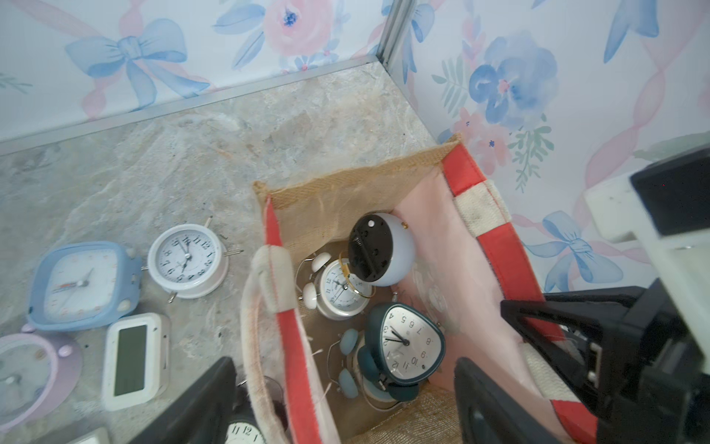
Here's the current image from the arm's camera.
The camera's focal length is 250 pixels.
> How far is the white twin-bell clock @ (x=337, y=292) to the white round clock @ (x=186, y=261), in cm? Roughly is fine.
20 cm.
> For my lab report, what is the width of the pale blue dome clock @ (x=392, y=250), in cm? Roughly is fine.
9 cm.
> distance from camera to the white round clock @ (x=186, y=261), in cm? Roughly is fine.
32 cm.
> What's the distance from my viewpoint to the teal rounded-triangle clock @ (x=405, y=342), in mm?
289 mm.
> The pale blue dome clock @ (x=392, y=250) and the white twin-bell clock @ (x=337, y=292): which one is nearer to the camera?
The pale blue dome clock.
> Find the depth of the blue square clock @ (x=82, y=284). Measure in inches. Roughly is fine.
11 in.
